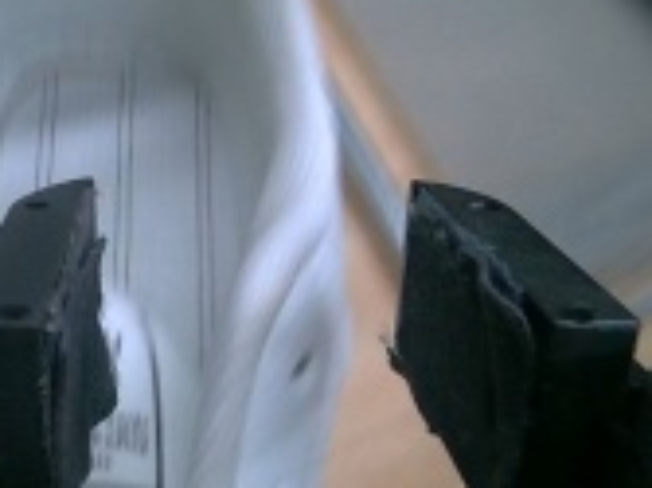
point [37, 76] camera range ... 0.203 m
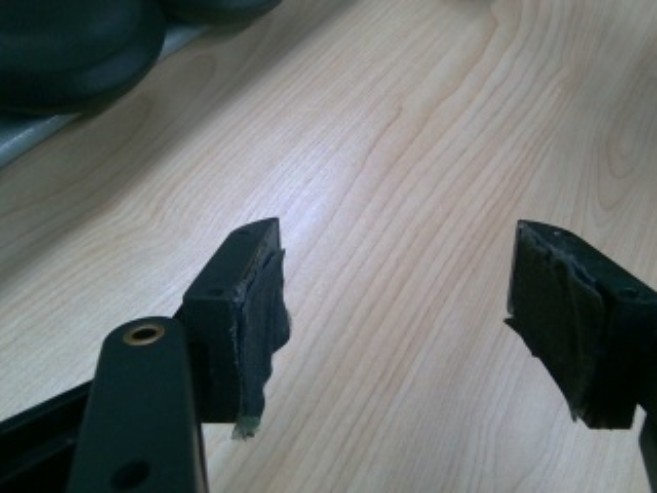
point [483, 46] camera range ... 0.291 m
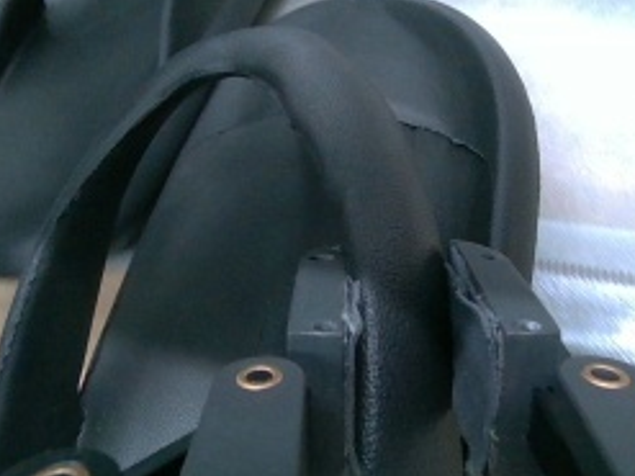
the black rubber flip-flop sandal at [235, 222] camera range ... 0.168 m
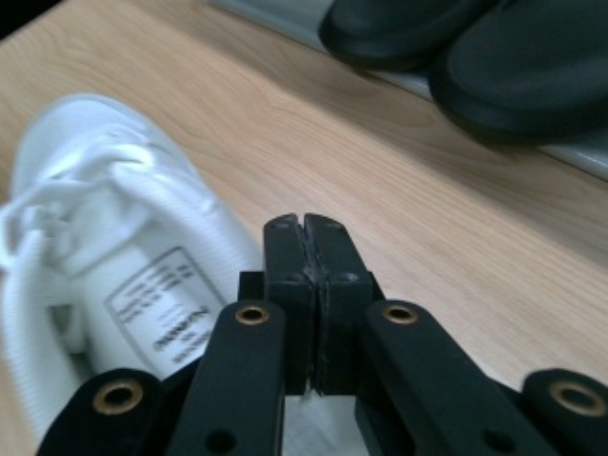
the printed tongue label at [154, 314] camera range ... 0.124 m
